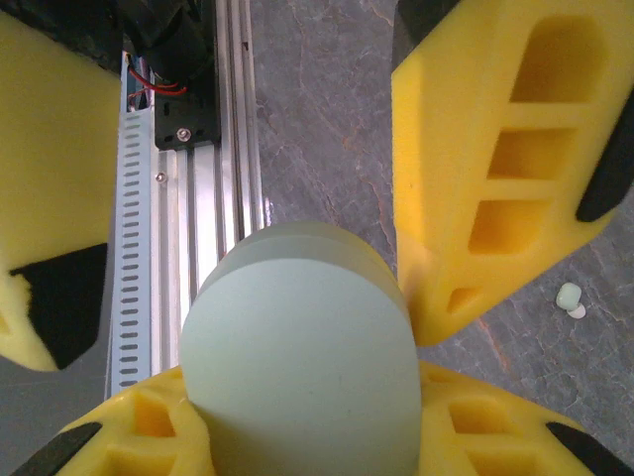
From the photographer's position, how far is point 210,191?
0.387 metres

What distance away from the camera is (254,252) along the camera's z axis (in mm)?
63

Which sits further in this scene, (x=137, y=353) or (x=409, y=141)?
(x=137, y=353)

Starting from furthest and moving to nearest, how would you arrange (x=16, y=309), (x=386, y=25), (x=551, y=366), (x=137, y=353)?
(x=386, y=25)
(x=137, y=353)
(x=551, y=366)
(x=16, y=309)

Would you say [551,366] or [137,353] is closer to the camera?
[551,366]

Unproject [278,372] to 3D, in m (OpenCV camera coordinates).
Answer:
(-0.007, 0.022, 0.063)

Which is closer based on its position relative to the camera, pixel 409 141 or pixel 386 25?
pixel 409 141

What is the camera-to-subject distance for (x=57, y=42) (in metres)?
0.061

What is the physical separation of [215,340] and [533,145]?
0.189ft

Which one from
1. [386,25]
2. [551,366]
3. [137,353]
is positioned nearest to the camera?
[551,366]

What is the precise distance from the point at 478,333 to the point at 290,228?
0.955ft

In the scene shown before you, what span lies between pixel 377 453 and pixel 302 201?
319mm

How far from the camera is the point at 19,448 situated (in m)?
0.368

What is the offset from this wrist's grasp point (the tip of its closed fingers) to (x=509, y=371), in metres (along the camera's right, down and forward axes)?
(0.150, 0.074, 0.213)

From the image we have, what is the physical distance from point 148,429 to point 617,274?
0.363m

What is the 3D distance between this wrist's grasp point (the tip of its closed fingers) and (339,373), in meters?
0.033

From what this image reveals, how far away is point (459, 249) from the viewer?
60 millimetres

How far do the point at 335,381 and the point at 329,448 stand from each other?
1.3 centimetres

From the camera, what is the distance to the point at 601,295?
307 millimetres

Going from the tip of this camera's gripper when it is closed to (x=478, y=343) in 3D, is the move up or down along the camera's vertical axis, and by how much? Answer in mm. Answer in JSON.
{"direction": "down", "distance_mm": 54}

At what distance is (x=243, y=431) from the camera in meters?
0.067

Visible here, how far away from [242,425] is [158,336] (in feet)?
1.092

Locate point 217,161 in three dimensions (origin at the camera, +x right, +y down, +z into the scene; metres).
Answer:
(-0.105, -0.075, 0.393)

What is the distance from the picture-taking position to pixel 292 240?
0.213ft

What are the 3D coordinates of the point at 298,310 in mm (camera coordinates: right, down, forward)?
(-3, 12, 61)

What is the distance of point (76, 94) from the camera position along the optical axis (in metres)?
0.068

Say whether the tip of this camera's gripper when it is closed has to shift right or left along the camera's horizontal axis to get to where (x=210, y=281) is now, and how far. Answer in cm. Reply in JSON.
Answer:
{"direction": "left", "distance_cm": 1.8}
